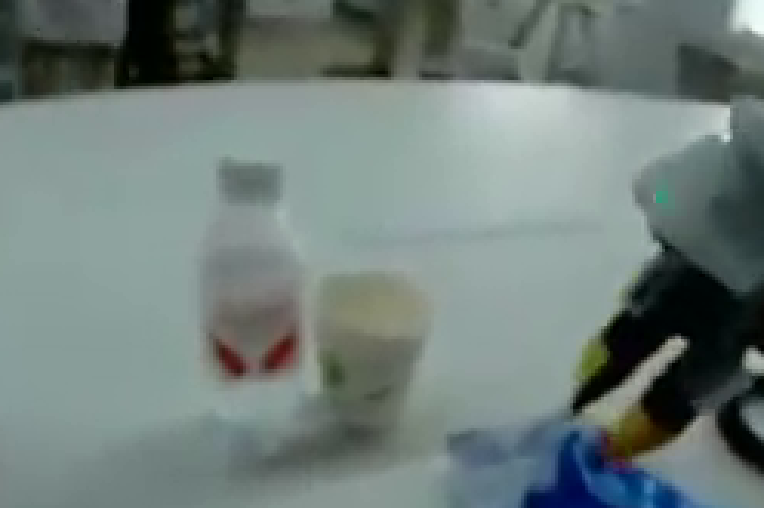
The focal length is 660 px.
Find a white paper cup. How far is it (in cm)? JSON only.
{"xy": [374, 318], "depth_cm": 36.3}
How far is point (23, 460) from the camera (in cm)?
31.6
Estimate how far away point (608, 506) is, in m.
0.335
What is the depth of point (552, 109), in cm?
113.9
